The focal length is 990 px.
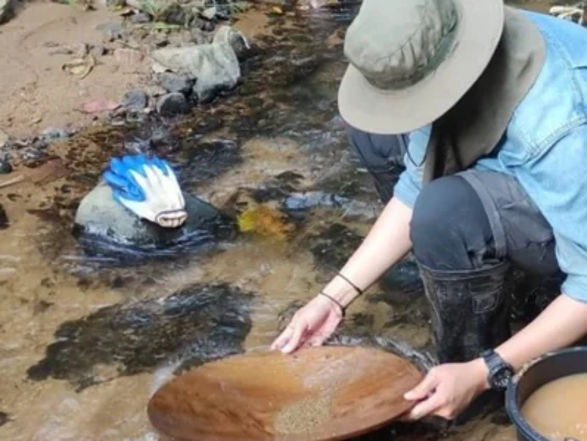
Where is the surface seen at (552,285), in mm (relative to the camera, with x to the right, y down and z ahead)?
(587, 147, 2258)

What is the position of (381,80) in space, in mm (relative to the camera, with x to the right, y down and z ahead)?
(151, -240, 1689)

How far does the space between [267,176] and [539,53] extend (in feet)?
5.05

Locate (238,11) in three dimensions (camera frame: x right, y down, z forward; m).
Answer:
(-0.24, -0.89, 4.19)

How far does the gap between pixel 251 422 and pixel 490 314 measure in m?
0.55

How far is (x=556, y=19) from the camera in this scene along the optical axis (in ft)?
6.13

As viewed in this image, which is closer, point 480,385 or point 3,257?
point 480,385

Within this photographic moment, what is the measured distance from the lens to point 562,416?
5.46 ft

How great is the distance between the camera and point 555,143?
1663mm

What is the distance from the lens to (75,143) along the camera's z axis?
10.8 feet

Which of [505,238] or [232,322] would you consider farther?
[232,322]

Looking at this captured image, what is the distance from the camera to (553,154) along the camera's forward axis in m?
1.67

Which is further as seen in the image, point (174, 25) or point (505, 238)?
point (174, 25)

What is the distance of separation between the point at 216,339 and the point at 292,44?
5.99 feet

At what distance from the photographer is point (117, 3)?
4060mm

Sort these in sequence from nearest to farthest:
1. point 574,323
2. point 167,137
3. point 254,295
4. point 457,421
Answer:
point 574,323 < point 457,421 < point 254,295 < point 167,137

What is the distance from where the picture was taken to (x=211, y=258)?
9.06 feet

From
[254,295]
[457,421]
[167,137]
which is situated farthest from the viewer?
[167,137]

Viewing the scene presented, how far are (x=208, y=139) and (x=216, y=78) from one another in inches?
12.9

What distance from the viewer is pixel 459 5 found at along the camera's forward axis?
1.72 m

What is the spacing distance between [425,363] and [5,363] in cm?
99

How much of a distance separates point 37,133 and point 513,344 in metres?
2.06

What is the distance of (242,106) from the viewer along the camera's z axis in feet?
11.6
